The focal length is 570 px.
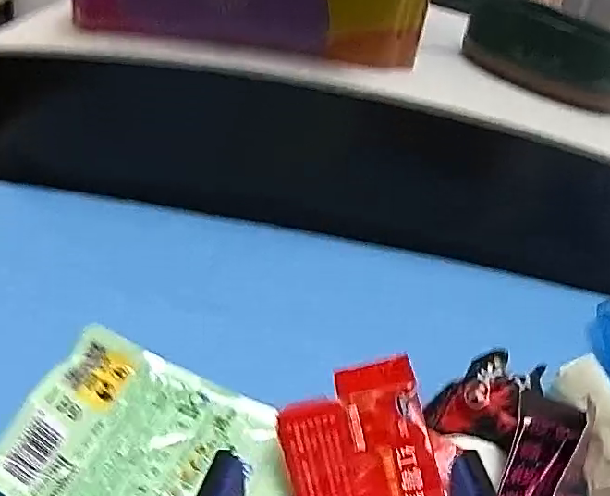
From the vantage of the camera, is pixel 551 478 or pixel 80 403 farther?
pixel 80 403

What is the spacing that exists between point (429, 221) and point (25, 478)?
27.5 cm

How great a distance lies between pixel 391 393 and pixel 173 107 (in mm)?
225

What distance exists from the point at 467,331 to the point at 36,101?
1.037ft

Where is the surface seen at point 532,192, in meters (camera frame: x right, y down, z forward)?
(0.142, -0.037, 0.337)

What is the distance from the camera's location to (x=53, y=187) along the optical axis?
1.262 ft

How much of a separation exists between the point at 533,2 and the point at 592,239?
23.5 cm

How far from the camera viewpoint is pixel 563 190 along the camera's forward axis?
0.33 meters

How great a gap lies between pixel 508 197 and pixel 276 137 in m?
0.15

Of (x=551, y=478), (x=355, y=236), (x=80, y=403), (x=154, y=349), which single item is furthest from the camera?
(x=355, y=236)

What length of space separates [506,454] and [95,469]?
0.17 metres

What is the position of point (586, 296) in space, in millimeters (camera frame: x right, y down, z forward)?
(193, 30, 357)

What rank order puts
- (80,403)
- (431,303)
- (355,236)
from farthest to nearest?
(355,236)
(431,303)
(80,403)

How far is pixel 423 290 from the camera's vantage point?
1.105ft

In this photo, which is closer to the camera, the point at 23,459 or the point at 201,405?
the point at 23,459

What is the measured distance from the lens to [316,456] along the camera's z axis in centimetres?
20.8

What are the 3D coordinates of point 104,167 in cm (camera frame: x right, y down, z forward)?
(-13.7, -5.8, 37.2)

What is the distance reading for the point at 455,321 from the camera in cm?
31.7

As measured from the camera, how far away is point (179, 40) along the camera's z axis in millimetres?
352

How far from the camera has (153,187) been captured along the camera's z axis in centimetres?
37.5

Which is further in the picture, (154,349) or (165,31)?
(165,31)

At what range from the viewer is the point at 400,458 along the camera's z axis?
205mm

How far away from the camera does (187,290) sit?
12.14 inches
